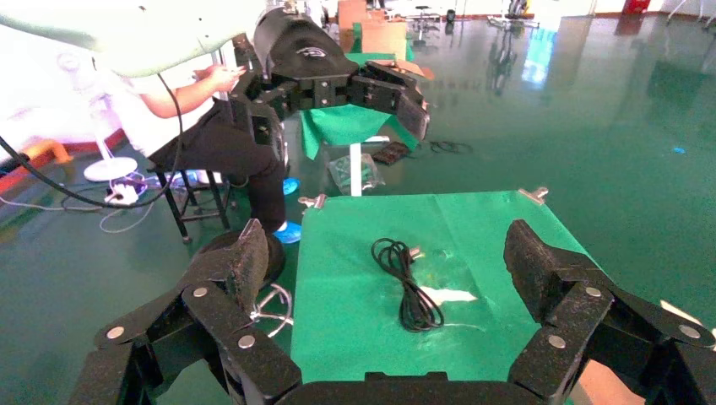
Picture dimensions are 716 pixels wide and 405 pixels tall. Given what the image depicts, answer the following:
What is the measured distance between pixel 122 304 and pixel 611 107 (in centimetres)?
283.4

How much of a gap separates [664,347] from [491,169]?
1771mm

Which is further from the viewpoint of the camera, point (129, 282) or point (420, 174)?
point (420, 174)

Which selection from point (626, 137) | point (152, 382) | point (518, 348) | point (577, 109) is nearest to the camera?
point (152, 382)

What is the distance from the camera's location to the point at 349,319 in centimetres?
63.1

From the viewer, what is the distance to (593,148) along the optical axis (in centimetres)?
190.8

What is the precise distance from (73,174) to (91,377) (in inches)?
79.15

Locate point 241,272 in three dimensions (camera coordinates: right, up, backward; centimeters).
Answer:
(-3.8, -2.1, -11.6)

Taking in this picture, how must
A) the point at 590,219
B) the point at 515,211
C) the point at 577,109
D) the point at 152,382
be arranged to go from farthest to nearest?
the point at 577,109 → the point at 590,219 → the point at 515,211 → the point at 152,382

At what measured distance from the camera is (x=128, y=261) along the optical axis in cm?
125.9

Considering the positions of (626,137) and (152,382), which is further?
(626,137)

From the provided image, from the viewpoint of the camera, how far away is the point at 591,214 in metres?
1.45

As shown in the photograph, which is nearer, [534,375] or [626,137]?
[534,375]

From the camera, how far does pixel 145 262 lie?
1.26 meters

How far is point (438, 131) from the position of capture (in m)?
2.12

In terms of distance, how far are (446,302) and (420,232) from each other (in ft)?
0.68

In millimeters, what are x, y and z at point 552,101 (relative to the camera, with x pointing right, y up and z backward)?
(1297, 710, -2471)

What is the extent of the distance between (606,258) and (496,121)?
3.959ft

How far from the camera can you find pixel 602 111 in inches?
90.80

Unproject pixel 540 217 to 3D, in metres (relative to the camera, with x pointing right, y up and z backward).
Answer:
(0.421, -0.025, -0.857)

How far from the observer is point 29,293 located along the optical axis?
3.707ft

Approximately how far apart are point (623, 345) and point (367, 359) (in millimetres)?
516

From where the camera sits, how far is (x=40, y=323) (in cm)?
103.4
